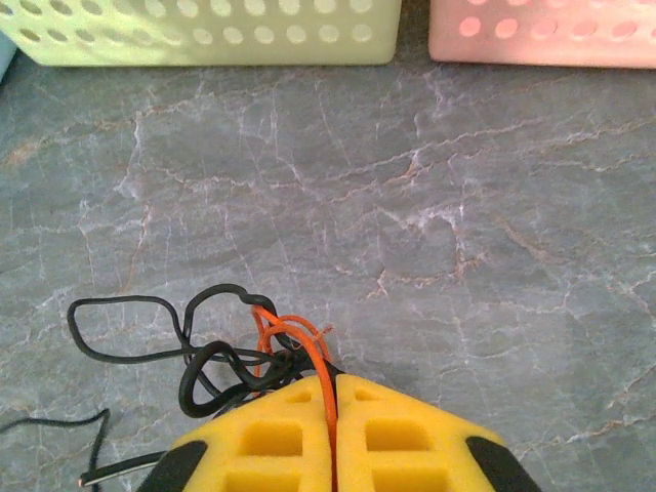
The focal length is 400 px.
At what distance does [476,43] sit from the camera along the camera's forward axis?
17.3 centimetres

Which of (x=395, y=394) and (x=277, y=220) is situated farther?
(x=277, y=220)

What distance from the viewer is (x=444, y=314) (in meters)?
0.151

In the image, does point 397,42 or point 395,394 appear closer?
point 395,394

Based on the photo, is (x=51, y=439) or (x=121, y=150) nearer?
(x=51, y=439)

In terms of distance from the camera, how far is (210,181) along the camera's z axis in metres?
0.183

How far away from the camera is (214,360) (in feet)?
0.464

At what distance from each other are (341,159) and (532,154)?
0.269 feet

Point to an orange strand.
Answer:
(299, 332)

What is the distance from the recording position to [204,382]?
0.146 meters

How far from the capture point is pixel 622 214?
157mm

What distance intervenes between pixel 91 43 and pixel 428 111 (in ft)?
0.544

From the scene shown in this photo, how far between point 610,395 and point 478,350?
1.78 inches

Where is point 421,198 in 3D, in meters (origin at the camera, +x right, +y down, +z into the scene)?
(0.038, -0.019, 0.169)

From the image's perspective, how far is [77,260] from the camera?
17.6 centimetres

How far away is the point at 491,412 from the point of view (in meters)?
0.138

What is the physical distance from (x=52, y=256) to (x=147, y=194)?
5.0 centimetres

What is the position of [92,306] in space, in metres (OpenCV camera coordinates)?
(-0.101, 0.027, 0.168)
